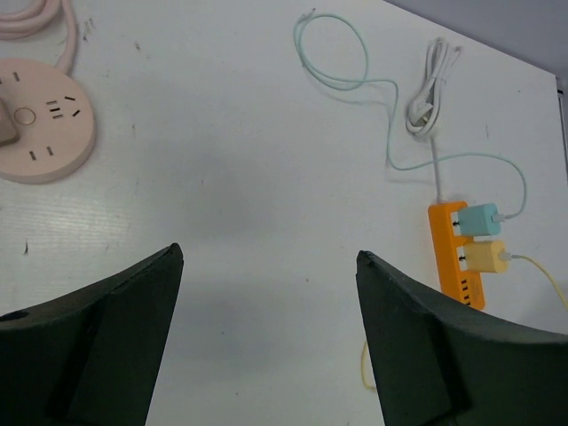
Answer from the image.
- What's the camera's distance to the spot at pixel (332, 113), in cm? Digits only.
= 45.6
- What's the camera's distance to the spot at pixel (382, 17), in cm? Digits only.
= 51.9
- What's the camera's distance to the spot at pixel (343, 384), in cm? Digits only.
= 41.3
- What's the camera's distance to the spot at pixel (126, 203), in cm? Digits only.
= 33.5
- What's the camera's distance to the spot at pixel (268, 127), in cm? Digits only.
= 41.2
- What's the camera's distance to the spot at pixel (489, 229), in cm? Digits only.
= 45.7
